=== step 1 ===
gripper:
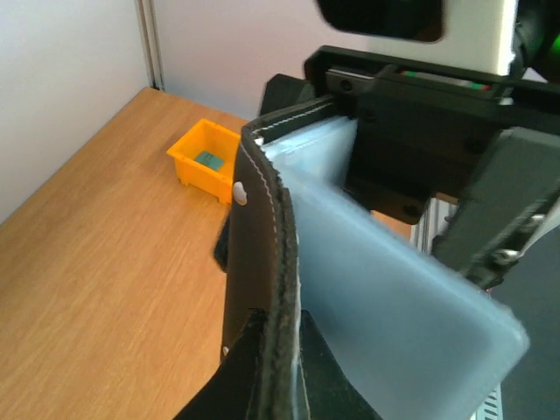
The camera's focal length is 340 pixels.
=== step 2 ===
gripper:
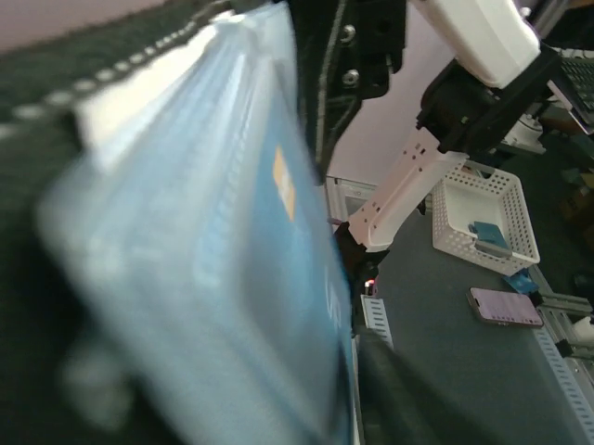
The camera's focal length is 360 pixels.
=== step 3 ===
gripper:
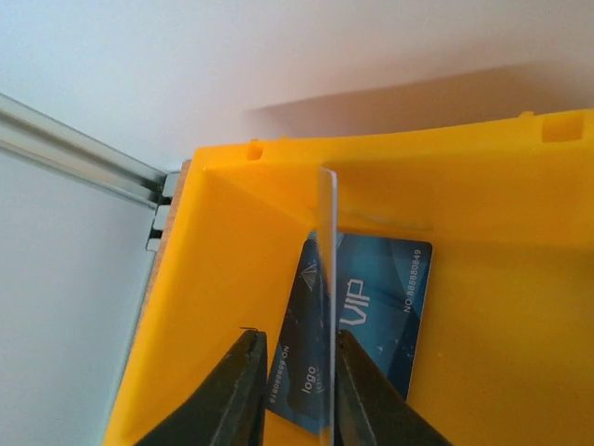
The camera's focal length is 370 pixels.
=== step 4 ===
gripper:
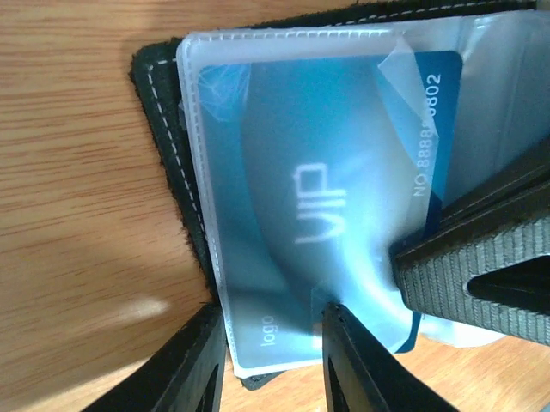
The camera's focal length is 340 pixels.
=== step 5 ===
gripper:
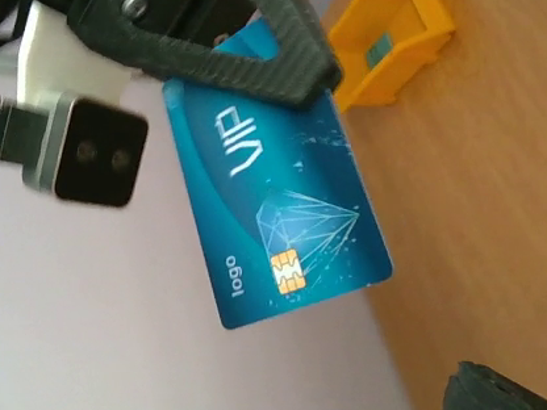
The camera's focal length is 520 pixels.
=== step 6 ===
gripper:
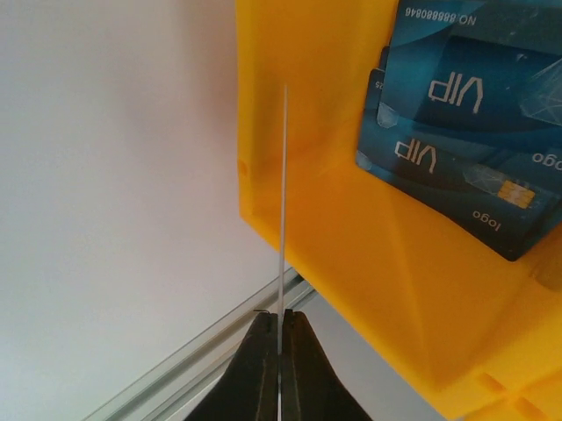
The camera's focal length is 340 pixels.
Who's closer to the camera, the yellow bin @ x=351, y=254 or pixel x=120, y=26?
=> Pixel x=120, y=26.
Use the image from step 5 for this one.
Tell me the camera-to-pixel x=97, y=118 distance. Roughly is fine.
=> 19 cm.
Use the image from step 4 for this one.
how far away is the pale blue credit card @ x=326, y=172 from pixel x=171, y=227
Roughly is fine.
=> 4 cm.
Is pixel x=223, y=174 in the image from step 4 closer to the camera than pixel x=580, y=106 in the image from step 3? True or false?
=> True.
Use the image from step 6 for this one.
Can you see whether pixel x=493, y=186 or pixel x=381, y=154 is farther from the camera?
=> Pixel x=381, y=154.
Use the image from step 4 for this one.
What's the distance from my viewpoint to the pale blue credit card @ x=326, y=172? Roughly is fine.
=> 8 cm.
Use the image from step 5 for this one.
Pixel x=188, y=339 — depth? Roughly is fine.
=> 70 cm.
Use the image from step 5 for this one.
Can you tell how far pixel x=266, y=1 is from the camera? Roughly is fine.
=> 14 cm.
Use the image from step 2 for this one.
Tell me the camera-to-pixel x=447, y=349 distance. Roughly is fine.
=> 65 cm.
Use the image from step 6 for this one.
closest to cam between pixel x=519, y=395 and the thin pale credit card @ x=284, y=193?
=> Pixel x=519, y=395.
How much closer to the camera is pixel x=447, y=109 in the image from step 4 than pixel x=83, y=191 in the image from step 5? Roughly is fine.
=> 12 cm.
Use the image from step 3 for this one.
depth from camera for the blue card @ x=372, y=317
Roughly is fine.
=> 16 cm.
